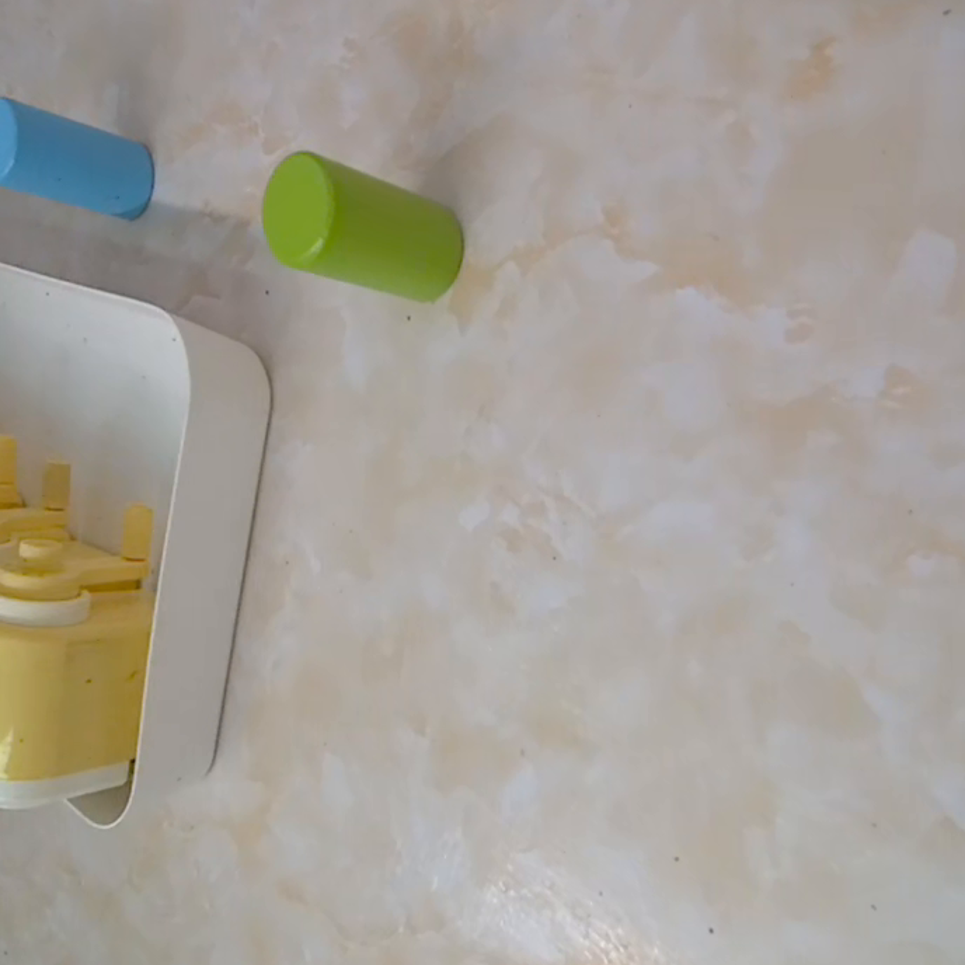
(1) Estimate depth: the green cylinder located at <347, 226>. Use cm.
Solution: 25.7
(2) How long is the green cylinder located at <347, 226> (cm)?
Solution: 6.0
